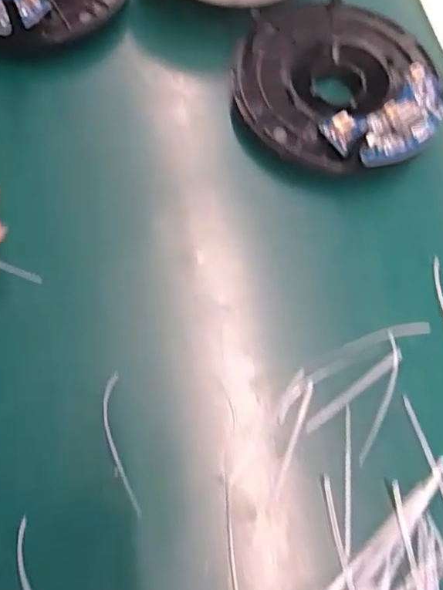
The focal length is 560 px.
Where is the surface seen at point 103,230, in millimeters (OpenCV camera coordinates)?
(-53, -30, 251)

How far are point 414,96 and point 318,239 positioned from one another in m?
0.08

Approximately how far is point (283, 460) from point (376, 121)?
14.9cm

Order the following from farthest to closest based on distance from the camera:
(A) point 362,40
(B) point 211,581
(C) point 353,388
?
(A) point 362,40
(C) point 353,388
(B) point 211,581

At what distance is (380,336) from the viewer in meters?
0.24

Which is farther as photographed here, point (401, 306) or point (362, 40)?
point (362, 40)

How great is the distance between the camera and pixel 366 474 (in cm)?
22.5

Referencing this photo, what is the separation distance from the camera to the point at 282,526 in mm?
218

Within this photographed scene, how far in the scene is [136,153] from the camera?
260mm

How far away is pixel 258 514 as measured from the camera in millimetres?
218

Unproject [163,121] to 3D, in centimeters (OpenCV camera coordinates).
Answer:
(-2.9, -8.5, 26.5)

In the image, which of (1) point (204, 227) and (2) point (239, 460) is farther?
(1) point (204, 227)

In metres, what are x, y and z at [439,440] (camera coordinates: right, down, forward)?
(0.084, 0.055, 0.231)

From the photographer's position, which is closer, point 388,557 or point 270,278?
point 388,557

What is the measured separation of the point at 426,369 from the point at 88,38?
222 mm

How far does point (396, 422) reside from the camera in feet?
0.76

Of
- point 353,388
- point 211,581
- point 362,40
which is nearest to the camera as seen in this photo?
point 211,581

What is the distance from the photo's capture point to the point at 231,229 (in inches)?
9.97

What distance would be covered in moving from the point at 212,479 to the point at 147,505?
0.084 ft

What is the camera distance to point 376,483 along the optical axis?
22.5 cm

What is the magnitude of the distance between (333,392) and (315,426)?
0.02 meters

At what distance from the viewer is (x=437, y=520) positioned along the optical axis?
222 millimetres

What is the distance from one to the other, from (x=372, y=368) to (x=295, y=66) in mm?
147
